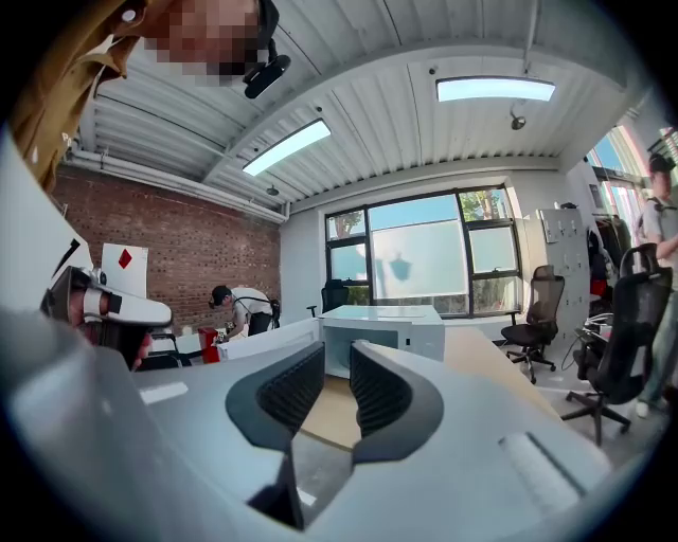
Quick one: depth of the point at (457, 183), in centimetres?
Approximately 214.8 cm.

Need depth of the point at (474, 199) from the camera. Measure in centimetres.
Approximately 217.3 cm.

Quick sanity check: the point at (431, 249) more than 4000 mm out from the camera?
Nope.

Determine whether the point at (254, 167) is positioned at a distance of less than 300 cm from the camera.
Yep.

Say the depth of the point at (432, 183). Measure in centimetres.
Approximately 224.2 cm.

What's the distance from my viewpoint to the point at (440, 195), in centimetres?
Approximately 245.1 cm.

